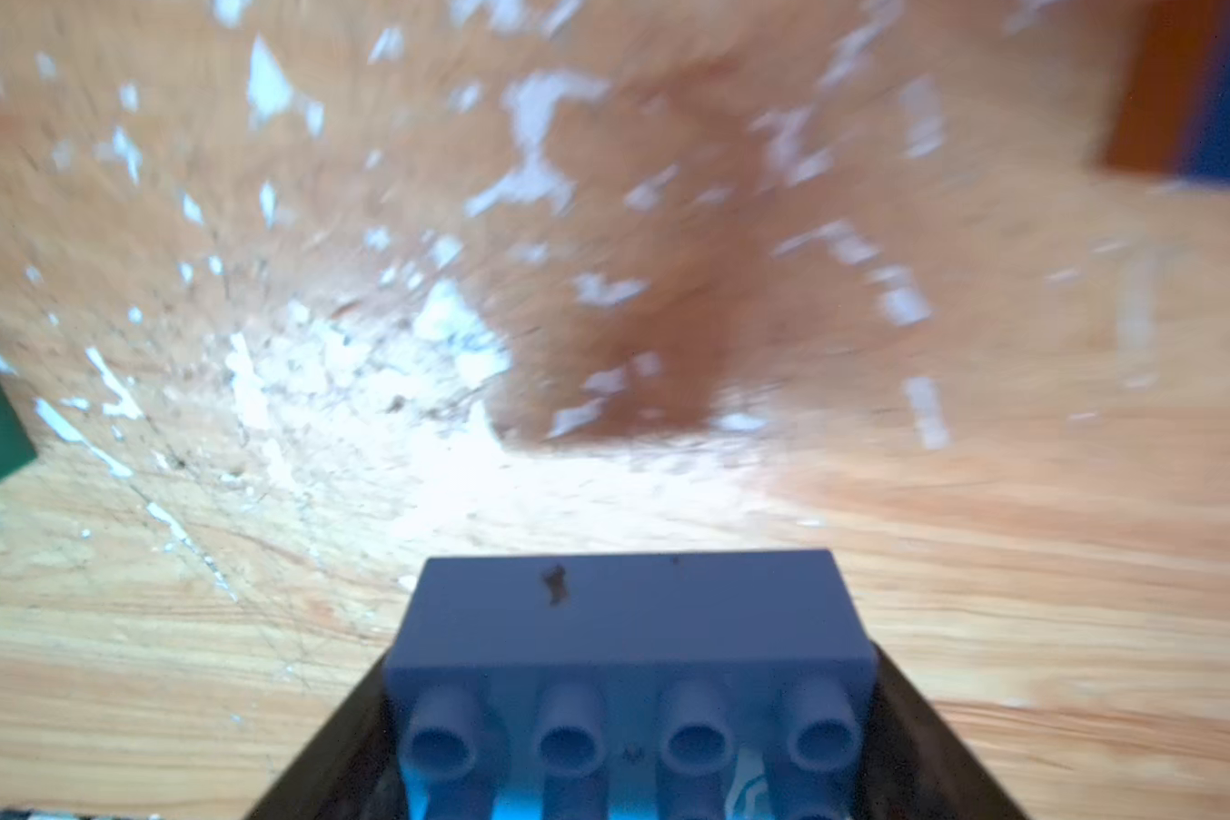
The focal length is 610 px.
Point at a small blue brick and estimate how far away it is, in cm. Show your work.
Position in the image: (618, 694)
Edge pixels: (393, 711), (868, 702)
Span in pixels = √((868 - 393)² + (711 - 702)²) = 475 px
Physical span ≈ 6.0 cm
Distance = focal length · physical span / span in pixels = 610 · 6.0 / 475 = 7.7 cm
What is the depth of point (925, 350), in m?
0.141
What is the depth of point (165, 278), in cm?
12.7
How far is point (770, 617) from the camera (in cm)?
8.3
